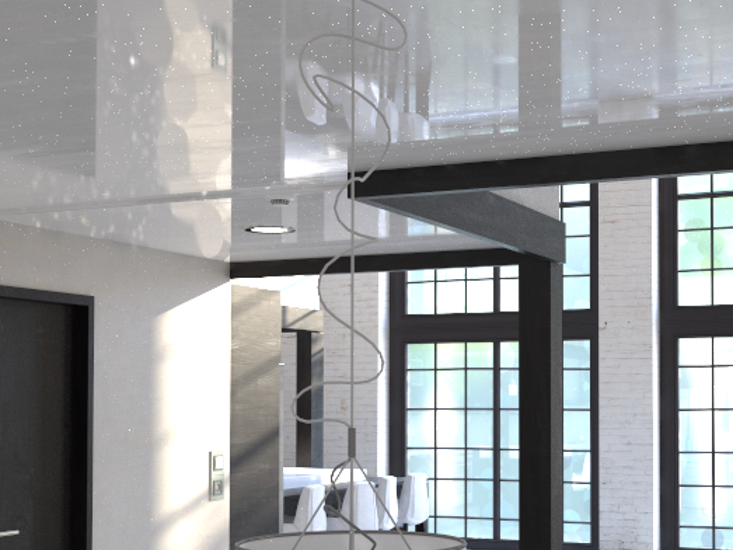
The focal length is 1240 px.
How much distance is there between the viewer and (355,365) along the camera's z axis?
1349cm

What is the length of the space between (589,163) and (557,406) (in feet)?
7.33

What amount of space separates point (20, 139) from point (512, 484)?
9856 millimetres

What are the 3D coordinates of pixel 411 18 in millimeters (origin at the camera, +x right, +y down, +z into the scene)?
(90, -498, 2474)

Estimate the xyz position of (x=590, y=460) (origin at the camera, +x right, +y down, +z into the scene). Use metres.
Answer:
(2.28, 1.89, 12.42)

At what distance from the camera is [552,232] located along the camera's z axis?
5709 millimetres

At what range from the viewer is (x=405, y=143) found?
3.63 m

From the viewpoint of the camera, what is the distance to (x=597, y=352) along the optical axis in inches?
492

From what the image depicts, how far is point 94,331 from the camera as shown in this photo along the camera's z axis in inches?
225

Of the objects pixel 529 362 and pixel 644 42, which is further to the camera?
pixel 529 362

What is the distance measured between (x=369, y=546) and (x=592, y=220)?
11.0 metres

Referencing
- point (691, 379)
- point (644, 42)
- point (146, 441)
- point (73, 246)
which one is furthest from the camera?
point (691, 379)

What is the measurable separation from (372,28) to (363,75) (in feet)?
1.15

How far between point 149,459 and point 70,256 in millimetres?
1070

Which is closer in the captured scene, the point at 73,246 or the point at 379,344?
the point at 73,246

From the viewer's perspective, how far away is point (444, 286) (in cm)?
1343

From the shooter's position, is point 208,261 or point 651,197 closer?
point 208,261

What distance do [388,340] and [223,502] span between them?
717 cm

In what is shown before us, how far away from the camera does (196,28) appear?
258 centimetres

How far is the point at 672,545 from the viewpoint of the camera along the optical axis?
11.9 meters

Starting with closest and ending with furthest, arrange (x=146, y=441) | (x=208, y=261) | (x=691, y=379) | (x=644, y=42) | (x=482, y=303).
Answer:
(x=644, y=42), (x=146, y=441), (x=208, y=261), (x=691, y=379), (x=482, y=303)

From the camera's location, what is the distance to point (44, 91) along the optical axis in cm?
311

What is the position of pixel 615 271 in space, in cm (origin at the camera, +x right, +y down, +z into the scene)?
(247, -4, 1221)
